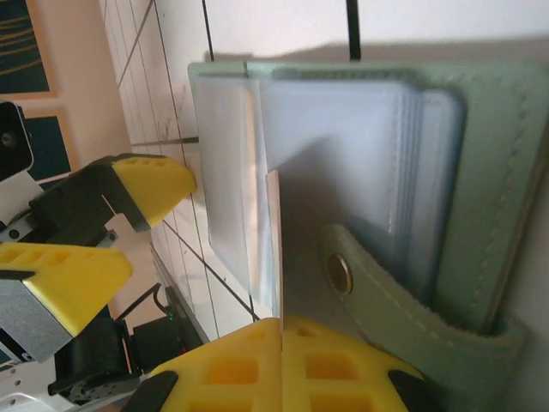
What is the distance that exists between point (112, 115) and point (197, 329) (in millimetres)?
471

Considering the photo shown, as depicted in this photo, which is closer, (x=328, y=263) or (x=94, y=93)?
(x=328, y=263)

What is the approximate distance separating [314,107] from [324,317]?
59 mm

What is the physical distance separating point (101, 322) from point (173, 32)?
1.193 ft

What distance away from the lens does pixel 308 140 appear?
8.8cm

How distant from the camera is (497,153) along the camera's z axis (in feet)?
0.172

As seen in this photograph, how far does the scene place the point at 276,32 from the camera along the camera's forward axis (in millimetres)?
107

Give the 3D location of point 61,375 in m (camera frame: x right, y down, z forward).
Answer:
(-0.235, 0.183, 0.370)

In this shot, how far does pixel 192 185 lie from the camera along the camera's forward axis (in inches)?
9.77

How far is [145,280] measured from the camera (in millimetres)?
744

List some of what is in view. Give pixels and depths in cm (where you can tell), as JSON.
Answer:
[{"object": "round metal snap", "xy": [339, 275], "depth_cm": 8.1}, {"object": "sleeves", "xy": [343, 146], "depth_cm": 7.6}, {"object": "card", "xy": [274, 249]}]

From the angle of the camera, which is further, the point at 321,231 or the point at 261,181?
the point at 261,181

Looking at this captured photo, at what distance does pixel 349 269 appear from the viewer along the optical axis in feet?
0.251

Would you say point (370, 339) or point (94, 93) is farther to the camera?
point (94, 93)

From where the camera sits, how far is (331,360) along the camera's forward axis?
70 millimetres

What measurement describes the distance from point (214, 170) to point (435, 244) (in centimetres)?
12.4

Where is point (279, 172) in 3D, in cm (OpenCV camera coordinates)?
(0.2, -1.2, 10.5)

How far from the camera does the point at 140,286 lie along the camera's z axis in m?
0.742
